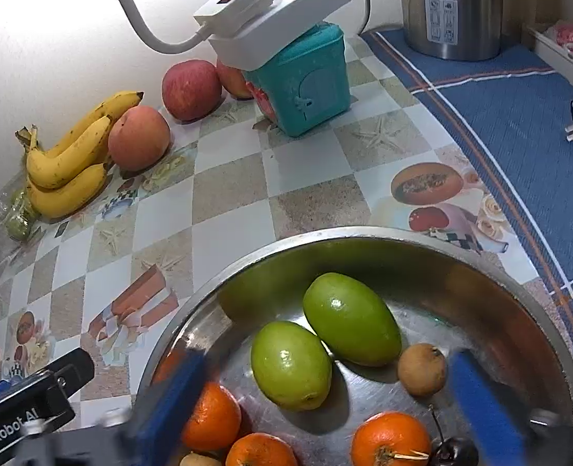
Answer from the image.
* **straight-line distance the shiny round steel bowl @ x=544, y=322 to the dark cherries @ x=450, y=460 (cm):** 7.7
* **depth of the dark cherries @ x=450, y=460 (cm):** 9.9
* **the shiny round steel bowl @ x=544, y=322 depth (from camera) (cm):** 10.7
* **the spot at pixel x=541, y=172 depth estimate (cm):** 18.3
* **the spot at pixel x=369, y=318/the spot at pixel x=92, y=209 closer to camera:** spot at pixel x=369, y=318
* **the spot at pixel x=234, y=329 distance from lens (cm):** 18.1
